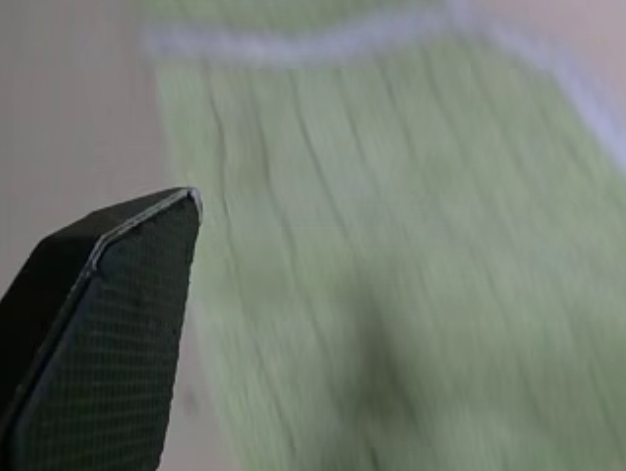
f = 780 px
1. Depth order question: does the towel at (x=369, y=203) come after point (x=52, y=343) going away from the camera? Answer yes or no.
yes
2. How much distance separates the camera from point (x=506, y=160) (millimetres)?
210 mm
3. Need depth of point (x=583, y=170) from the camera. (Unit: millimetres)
210 mm
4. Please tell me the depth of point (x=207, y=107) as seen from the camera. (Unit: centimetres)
23.1 cm
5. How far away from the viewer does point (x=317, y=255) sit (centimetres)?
19.3 cm
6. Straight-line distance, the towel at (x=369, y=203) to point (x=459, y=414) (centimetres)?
6.1 cm
